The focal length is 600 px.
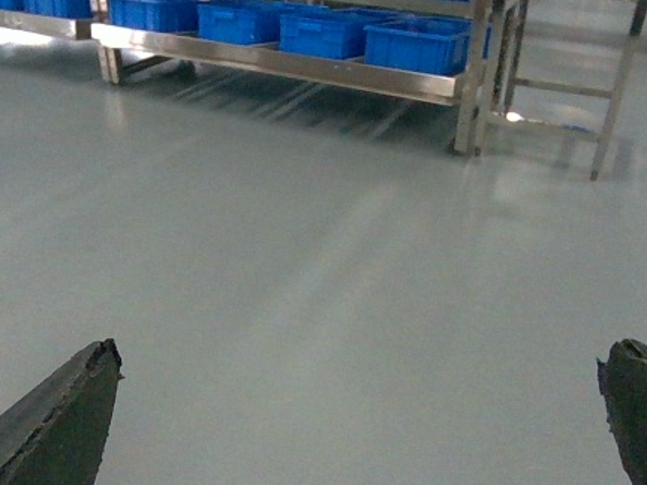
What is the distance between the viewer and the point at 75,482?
85 mm

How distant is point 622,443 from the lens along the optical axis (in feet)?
0.320

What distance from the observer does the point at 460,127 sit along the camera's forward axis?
2502 millimetres

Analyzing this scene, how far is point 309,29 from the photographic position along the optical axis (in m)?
2.492

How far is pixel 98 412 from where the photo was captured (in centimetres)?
9.0

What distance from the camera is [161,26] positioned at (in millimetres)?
2757

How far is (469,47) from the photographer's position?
2321 millimetres

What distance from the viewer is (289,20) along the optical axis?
2.510m
